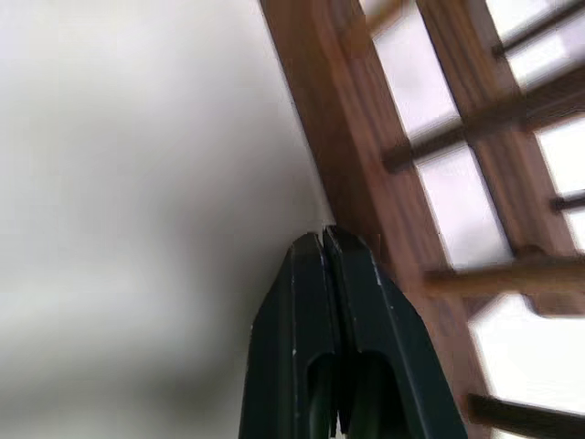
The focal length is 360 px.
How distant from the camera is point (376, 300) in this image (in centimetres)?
6.5

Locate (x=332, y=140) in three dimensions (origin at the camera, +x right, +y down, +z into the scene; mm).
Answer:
(13, -22, 103)

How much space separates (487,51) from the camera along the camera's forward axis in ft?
0.516

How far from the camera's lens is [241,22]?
0.106 meters

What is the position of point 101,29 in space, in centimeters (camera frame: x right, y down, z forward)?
(-4.5, -4.6, 8.7)

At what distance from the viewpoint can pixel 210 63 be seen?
9.8 cm

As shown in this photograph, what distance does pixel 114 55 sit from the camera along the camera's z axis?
0.284ft

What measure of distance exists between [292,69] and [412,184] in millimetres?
50

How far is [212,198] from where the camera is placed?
90mm

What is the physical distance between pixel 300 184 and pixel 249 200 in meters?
0.019

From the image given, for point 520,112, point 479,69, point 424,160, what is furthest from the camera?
point 479,69

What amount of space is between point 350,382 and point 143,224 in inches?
2.19

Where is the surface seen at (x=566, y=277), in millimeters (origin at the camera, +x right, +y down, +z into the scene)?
(56, 12, 72)

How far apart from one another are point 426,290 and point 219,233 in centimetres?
5.6

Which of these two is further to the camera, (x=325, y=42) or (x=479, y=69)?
(x=479, y=69)

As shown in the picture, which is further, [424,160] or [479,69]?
[479,69]

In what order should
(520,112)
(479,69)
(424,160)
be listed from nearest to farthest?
(520,112) < (424,160) < (479,69)

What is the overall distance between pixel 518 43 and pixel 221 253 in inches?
6.22

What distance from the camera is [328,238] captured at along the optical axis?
0.295 feet

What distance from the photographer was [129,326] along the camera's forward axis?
7.8cm

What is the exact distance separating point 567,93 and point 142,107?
9.0cm

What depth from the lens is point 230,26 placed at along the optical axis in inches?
4.10
